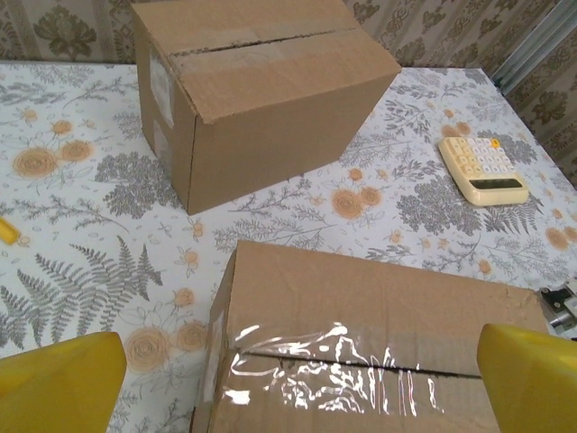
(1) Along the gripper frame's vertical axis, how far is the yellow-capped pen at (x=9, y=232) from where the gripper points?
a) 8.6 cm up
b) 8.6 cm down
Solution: b
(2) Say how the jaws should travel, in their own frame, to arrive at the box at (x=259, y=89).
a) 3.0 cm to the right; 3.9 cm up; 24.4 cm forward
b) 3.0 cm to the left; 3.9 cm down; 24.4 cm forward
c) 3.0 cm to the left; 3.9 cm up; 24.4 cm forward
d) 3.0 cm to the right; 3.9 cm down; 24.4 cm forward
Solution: c
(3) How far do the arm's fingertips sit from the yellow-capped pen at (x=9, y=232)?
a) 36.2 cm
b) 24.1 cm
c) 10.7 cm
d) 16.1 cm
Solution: a
